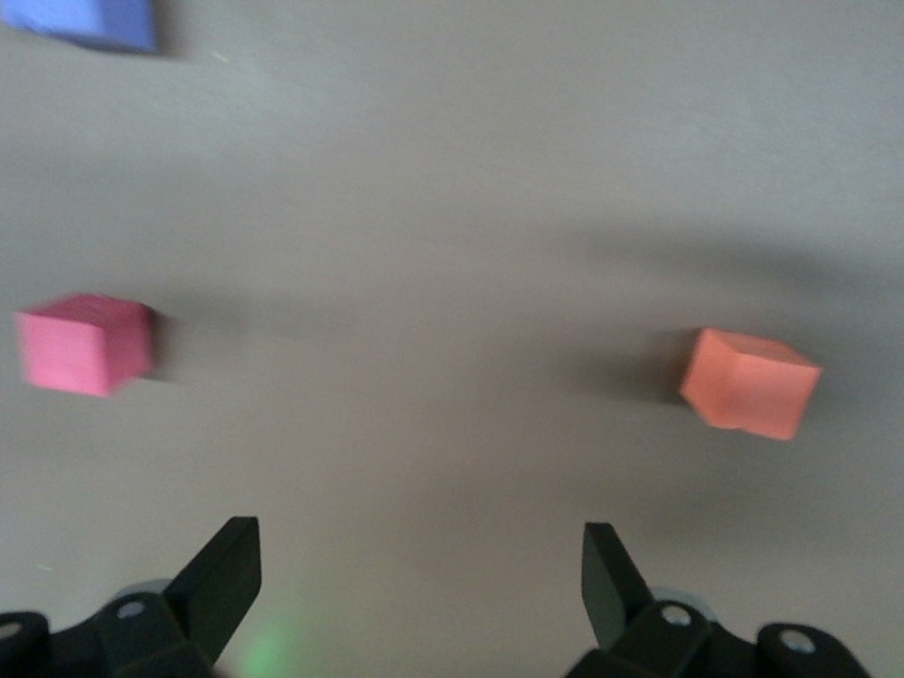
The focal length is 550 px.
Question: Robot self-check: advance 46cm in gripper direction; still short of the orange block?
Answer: No

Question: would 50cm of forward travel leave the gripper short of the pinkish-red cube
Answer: No

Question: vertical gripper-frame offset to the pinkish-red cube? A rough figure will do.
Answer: Up 4cm

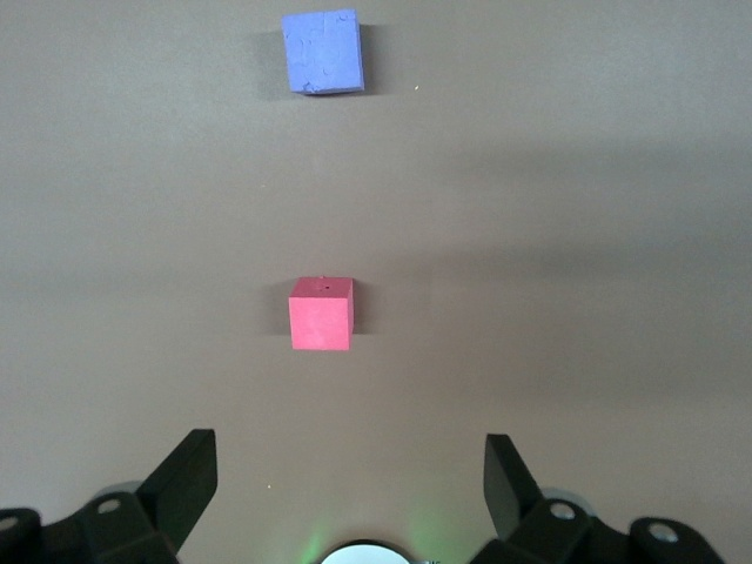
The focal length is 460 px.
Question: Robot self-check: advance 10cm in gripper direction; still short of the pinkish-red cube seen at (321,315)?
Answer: Yes

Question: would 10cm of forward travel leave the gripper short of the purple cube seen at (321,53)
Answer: Yes

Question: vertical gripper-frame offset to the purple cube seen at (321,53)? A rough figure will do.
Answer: Up 24cm

